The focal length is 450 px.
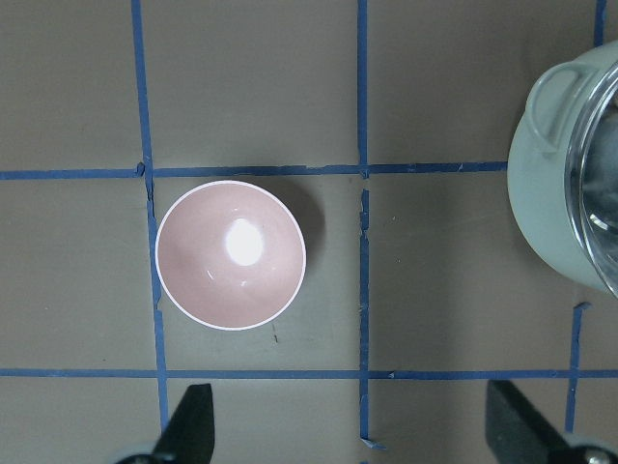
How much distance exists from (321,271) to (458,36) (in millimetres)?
288

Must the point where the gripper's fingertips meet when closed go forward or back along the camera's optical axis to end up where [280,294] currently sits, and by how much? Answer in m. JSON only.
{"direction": "forward", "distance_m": 0.311}

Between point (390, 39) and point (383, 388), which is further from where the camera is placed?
point (383, 388)

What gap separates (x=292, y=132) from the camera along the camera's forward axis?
1.587 ft

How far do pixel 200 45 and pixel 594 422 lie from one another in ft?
2.028

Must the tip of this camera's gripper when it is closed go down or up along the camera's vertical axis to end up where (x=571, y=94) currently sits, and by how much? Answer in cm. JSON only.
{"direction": "up", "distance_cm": 16.8}

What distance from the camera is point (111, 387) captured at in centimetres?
53.7

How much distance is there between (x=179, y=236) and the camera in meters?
0.462

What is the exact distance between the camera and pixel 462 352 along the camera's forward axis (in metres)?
0.514

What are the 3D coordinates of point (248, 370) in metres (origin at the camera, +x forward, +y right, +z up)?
(0.527, -0.076, -0.165)

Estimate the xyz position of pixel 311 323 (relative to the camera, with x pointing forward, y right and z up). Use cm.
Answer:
(51.6, -0.2, -10.7)

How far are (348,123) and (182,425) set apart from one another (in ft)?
1.327

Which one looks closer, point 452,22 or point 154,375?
point 452,22

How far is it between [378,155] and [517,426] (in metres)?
0.386

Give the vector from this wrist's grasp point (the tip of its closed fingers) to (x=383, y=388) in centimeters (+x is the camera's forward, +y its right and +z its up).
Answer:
(36.3, 7.1, -12.6)

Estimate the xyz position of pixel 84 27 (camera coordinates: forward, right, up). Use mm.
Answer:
(474, -244, 217)

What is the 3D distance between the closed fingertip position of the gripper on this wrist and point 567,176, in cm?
29.0

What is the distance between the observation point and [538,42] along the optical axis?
46.1 cm

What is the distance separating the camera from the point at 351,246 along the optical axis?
50.0 cm

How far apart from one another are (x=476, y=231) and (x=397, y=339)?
0.497 ft

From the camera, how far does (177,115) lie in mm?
485

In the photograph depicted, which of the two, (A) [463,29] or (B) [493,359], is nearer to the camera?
(A) [463,29]

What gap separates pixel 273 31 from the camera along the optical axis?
468mm

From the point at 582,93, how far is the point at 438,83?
153 millimetres

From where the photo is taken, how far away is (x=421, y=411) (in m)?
0.527
